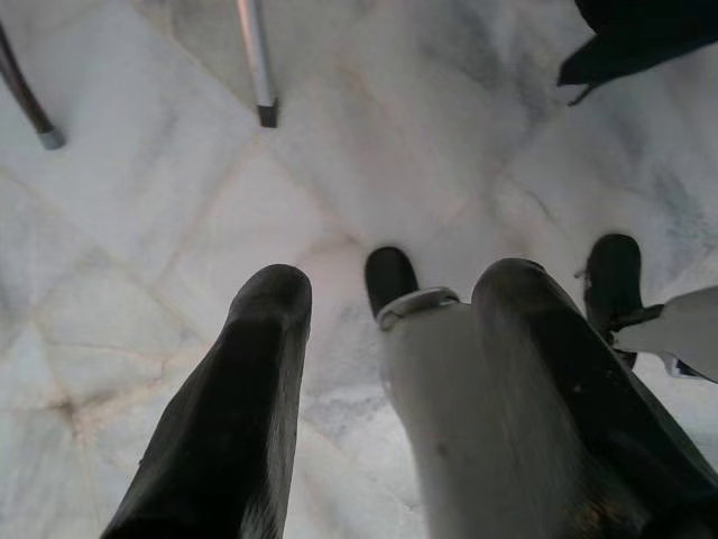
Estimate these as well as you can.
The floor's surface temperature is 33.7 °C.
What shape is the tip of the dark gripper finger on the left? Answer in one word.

Rounded

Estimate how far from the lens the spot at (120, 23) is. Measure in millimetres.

~583 mm

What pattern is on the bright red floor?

The floor isn't bright red; it is a pale white and grey with marble-like veining.

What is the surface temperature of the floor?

The floor's surface temperature is 33.7 °C.

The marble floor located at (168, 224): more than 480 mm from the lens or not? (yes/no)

yes

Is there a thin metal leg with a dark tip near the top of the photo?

Yes, a thin silvery leg with a dark tip stands on the floor near the top.

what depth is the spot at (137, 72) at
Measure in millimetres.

~588 mm

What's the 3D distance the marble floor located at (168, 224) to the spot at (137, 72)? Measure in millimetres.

~201 mm

